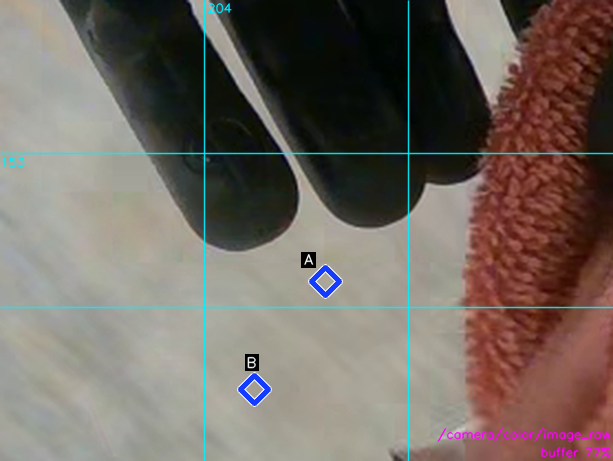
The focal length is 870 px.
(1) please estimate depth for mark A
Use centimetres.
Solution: 57.4 centimeters
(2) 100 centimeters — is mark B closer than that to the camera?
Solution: yes
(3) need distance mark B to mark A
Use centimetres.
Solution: 8.4 centimeters
